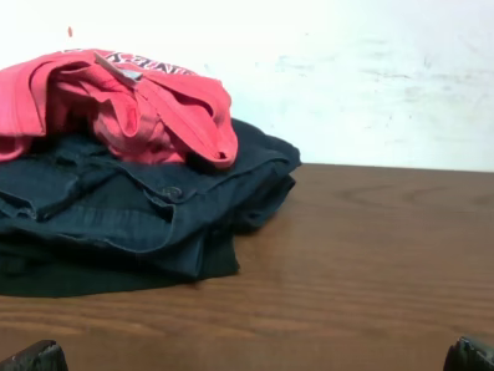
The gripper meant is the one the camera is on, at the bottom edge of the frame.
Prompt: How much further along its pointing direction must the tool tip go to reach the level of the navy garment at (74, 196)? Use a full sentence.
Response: Only counting the approach direction, the navy garment at (74, 196) is forward of the fingertip plane by 207 mm.

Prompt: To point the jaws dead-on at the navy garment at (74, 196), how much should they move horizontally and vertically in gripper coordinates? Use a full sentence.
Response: To line the gripper up with the navy garment at (74, 196) in its own frame, it should move 138 mm left and 46 mm down.

